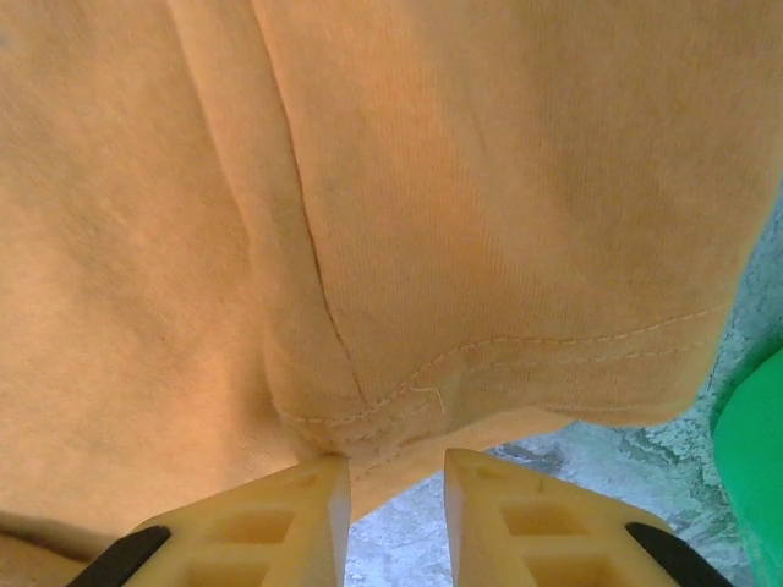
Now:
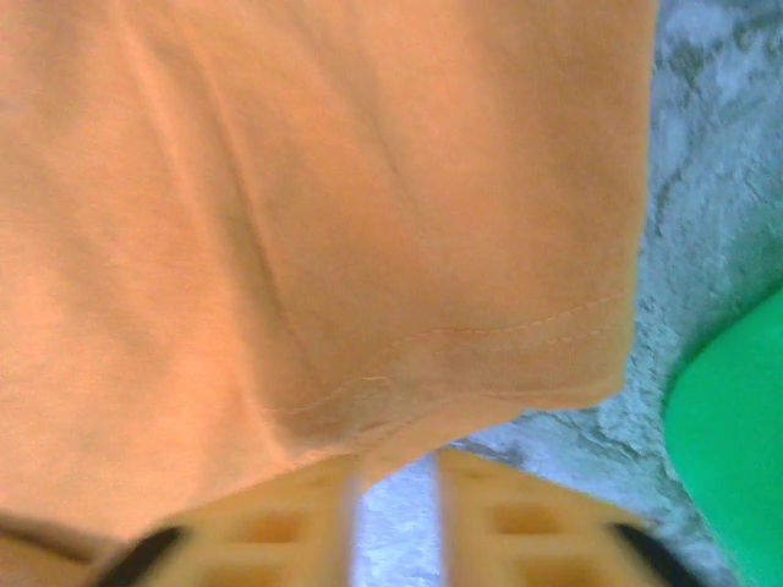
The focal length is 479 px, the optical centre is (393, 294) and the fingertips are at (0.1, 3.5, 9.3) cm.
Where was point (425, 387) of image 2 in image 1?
[478, 399]
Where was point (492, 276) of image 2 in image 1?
[577, 281]
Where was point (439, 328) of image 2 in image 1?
[506, 336]
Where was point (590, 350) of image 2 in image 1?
[674, 367]
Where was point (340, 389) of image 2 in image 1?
[385, 401]
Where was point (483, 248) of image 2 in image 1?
[572, 248]
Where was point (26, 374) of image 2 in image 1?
[26, 368]
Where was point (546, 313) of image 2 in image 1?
[633, 325]
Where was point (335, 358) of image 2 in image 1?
[384, 367]
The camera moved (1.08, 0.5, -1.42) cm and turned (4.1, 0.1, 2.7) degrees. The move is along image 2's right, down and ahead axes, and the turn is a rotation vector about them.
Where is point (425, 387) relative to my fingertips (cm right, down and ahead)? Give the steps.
Match in image 1: (478, 399)
Lens distortion: small
Without the rotation = (478, 399) rotated by (-4.1, -0.1, -2.7) degrees = (484, 431)
Shift in x = 484 - 425 = 59 px
Pixels from centre = 484 - 393 = 91 px
Depth = (focal length × move right - pixels from centre × move ahead) / shift = (479 × 1.08 - 91 × (-1.42)) / 59 = (517.32 - (-129.22)) / 59 = 646.54 / 59 = 11.0 cm
Right of the camera = (x - centre x) × depth / focal length = (425 - 393) × 11.0 / 479 = 0.7 cm
Down from the camera = (y - centre y) × depth / focal length = (387 - 294) × 11.0 / 479 = 2.1 cm
From the fingertips = (right, down, depth) - fingertips = (0.7, 2.1, 11.0) - (0.1, 3.5, 9.3) = (0.6, -1.4, 1.7) cm
Would closing now pinch that exact spot? no
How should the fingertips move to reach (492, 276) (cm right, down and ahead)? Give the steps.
Match in image 1: (577, 281)
Lens distortion: small
Without the rotation = (577, 281) rotated by (-4.1, -0.1, -2.7) degrees = (576, 307)
Shift in x = 576 - 492 = 84 px
Pixels from centre = 576 - 393 = 183 px
Depth = (focal length × move right - pixels from centre × move ahead) / shift = (479 × 1.08 - 183 × (-1.42)) / 84 = (517.32 - (-259.86)) / 84 = 777.18 / 84 = 9.3 cm
Right of the camera = (x - centre x) × depth / focal length = (492 - 393) × 9.3 / 479 = 1.9 cm
Down from the camera = (y - centre y) × depth / focal length = (276 - 294) × 9.3 / 479 = -0.3 cm
From the fingertips = (right, down, depth) - fingertips = (1.9, -0.3, 9.3) - (0.1, 3.5, 9.3) = (1.8, -3.8, 0.0) cm
Would closing now pinch that exact spot? no
